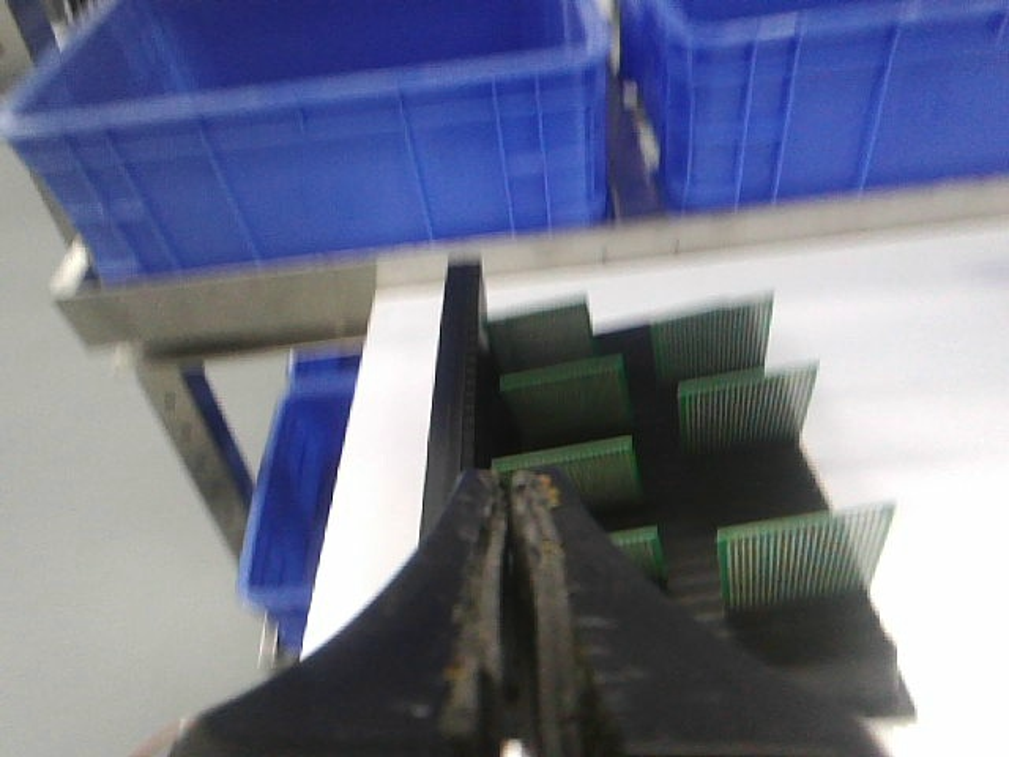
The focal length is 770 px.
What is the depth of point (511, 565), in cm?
11.4
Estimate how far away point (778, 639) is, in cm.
31.3
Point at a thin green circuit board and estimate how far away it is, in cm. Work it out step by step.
Location: (782, 560)
Opposite edges: (721, 570), (883, 545)
Span in the image = √((883 − 721)² + (570 − 545)²) = 164 px
Physical span ≈ 6.2 cm
Distance = focal length × physical span ÷ span in the image = 770 × 6.2 ÷ 164 = 29.1 cm
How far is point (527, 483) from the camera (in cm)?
11.8
